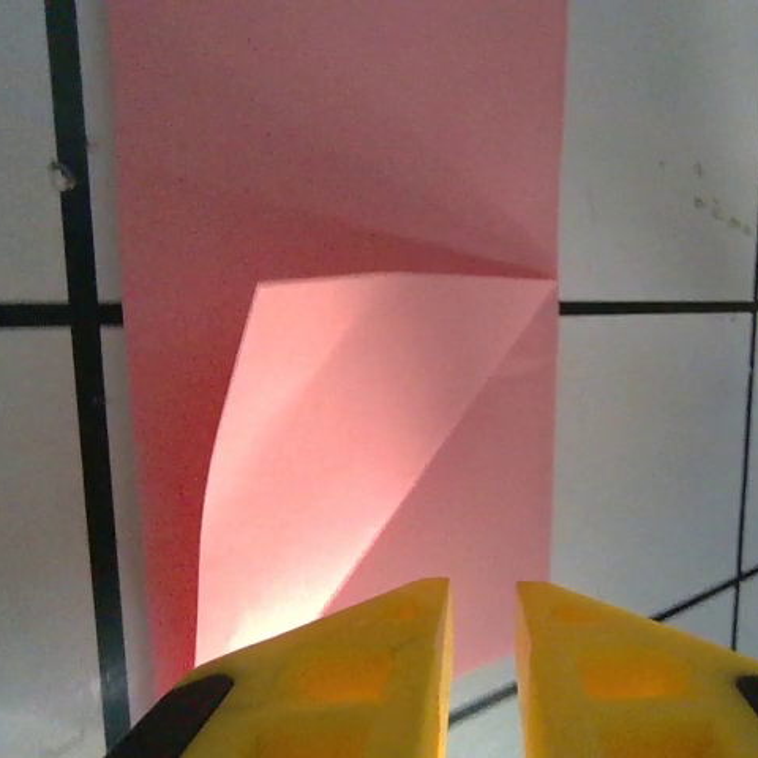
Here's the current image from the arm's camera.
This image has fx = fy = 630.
wrist view, how much up or down to line the jaws with the pink paper at 302,141 in inches?
Answer:
Up: 2.4in
What is the depth value of the pink paper at 302,141 in inches?
Answer:
4.5in
To center the gripper on the pink paper at 302,141, go left or right?
Answer:
Left
